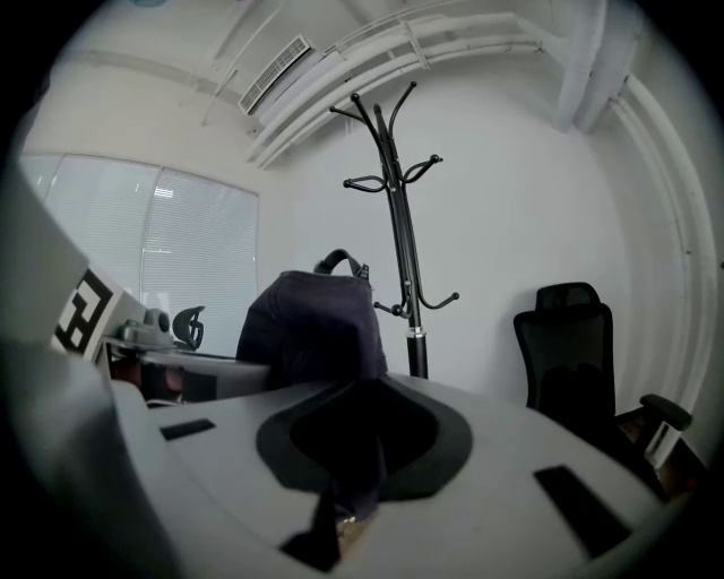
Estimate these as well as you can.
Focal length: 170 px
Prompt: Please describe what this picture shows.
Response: The picture is a wide-angle view of a white-walled office room, with a dark item on a pale surface in the foreground and furniture behind it.

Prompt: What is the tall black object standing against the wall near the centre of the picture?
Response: A coat rack

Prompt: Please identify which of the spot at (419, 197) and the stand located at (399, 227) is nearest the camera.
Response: the stand located at (399, 227)

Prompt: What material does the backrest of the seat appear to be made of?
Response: The backrest appears to be made of black mesh fabric.

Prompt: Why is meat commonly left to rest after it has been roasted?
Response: Resting allows the juices to redistribute, so that the meat remains moist when it is carved.

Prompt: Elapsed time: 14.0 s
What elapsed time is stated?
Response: 14.0 s

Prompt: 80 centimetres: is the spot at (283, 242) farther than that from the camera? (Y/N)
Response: Y

